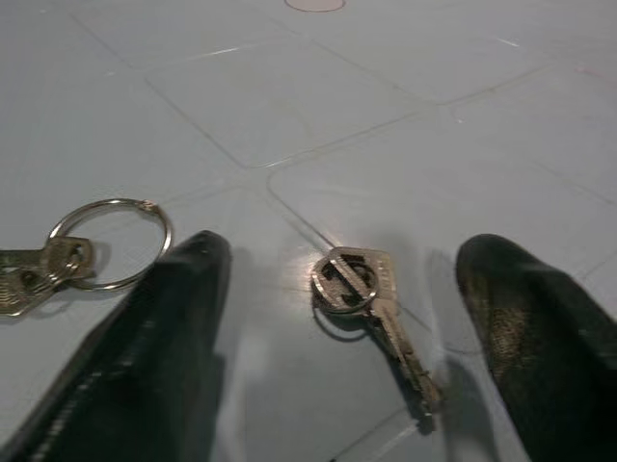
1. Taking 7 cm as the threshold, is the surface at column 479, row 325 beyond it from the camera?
Yes
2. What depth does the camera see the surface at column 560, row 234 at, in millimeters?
145 mm
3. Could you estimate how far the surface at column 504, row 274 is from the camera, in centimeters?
8.1 cm
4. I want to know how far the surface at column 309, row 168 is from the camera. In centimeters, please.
16.3 cm
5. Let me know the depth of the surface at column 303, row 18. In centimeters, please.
27.2 cm
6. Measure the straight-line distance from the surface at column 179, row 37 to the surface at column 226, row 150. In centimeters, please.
12.0 cm
